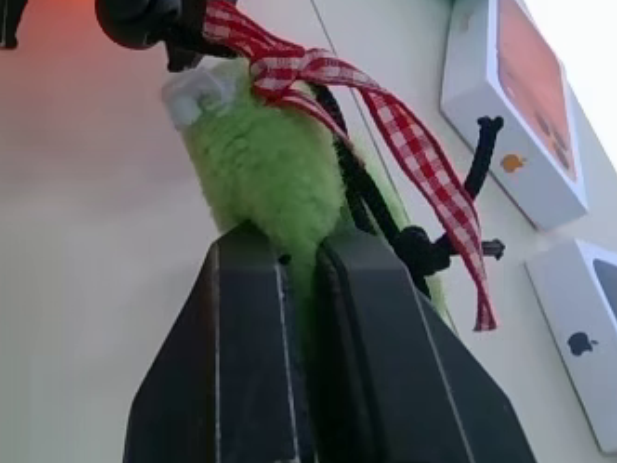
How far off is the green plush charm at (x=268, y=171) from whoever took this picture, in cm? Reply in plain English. The estimated depth of the green plush charm at (x=268, y=171) from the camera is 9.6 centimetres.
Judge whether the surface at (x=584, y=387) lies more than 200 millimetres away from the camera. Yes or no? yes
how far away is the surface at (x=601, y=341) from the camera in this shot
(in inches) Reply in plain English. The depth of the surface at (x=601, y=341) is 13.7 inches.
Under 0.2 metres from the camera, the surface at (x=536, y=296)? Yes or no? no
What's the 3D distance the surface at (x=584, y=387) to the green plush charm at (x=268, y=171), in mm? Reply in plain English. Going straight from the surface at (x=584, y=387) to the green plush charm at (x=268, y=171) covers 291 millimetres.
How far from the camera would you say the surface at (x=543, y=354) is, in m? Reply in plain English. From where the picture was taken, the surface at (x=543, y=354) is about 0.348 metres away.
